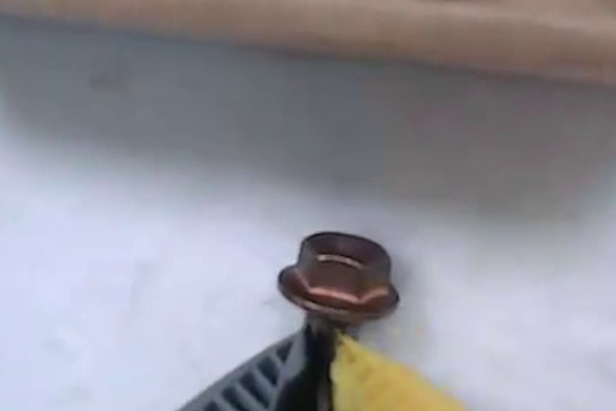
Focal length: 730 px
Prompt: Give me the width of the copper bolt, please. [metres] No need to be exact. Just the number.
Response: 0.02

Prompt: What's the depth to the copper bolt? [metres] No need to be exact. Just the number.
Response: 0.11

